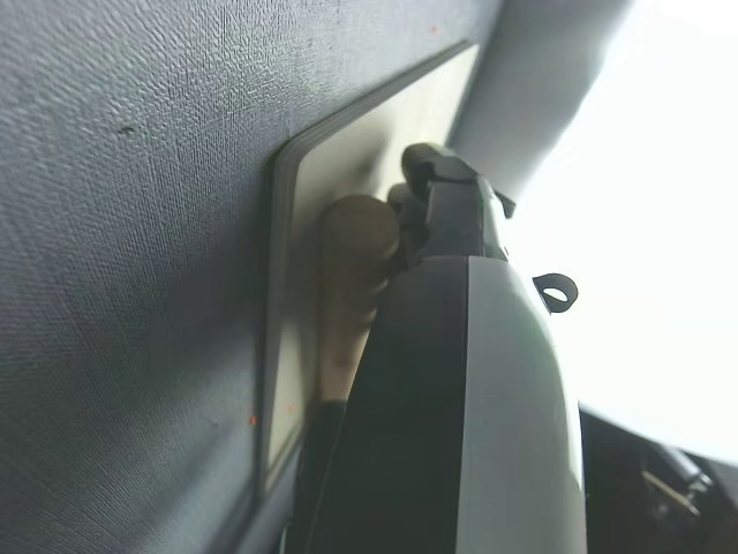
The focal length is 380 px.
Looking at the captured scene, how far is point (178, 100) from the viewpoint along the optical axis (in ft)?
0.197

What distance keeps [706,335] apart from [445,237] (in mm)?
546

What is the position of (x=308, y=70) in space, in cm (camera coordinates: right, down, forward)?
(-2.2, -5.4, 9.1)

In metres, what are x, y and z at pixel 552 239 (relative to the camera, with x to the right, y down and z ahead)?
(0.187, -0.062, 0.451)

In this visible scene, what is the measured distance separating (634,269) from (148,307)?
0.500m

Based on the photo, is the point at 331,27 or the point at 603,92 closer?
the point at 331,27

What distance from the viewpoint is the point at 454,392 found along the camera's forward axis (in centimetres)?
5.9

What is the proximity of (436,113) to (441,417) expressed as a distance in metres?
0.215

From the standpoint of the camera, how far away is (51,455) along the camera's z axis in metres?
0.068

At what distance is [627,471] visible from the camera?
53.6 centimetres

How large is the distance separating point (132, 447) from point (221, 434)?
0.060 m

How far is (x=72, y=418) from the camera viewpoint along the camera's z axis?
0.228 feet

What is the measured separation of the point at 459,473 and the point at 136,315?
6.8 centimetres

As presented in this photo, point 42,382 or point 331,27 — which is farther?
point 331,27

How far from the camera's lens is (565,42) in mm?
323

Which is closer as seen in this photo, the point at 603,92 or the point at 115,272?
the point at 115,272

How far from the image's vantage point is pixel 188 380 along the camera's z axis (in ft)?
0.348

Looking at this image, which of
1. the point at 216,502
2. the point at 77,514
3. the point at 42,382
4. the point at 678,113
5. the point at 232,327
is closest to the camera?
the point at 42,382

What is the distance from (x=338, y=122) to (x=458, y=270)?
0.218ft

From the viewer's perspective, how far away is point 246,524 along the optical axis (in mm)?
294

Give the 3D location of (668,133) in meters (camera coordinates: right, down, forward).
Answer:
(0.256, -0.150, 0.346)

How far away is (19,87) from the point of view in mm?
39

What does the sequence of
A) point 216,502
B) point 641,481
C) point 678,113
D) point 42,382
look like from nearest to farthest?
point 42,382
point 216,502
point 678,113
point 641,481
